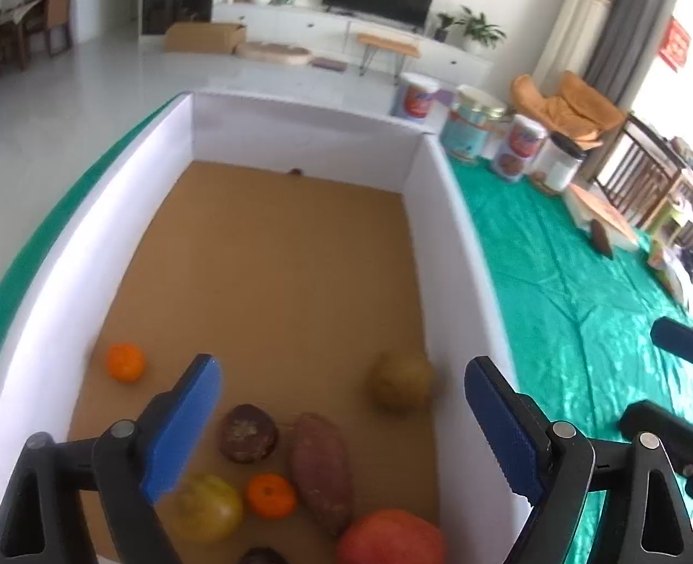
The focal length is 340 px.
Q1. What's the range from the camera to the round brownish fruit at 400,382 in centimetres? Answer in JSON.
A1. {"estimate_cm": 23.9}

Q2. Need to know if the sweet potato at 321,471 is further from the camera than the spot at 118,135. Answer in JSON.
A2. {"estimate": false}

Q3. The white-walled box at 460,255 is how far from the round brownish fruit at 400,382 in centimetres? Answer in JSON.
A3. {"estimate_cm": 10.8}

